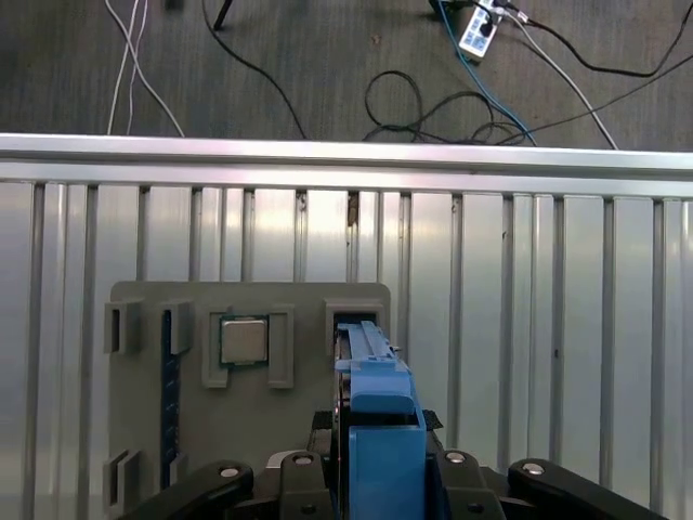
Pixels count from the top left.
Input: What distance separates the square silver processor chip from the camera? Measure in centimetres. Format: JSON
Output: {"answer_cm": 30.8}
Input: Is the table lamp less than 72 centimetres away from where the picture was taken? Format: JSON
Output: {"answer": null}
